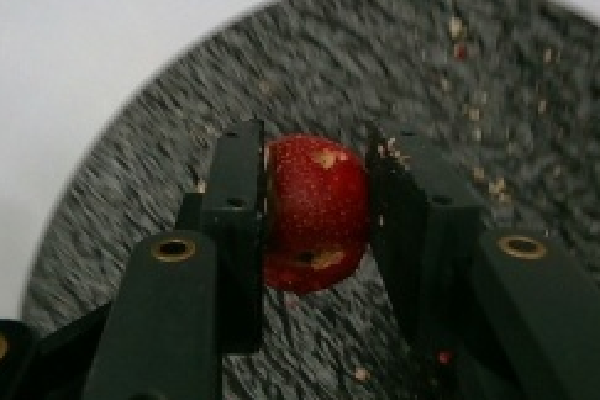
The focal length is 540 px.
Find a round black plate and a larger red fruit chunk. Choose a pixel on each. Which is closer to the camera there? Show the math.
Round black plate: pixel (453, 55), depth ≈ 17.5 cm
Larger red fruit chunk: pixel (317, 176), depth ≈ 9.8 cm
Comparison: 9.8 < 17.5
Closer to the camera: larger red fruit chunk
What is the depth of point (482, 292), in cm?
6.6
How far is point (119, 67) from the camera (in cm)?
29.5
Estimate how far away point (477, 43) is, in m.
0.172
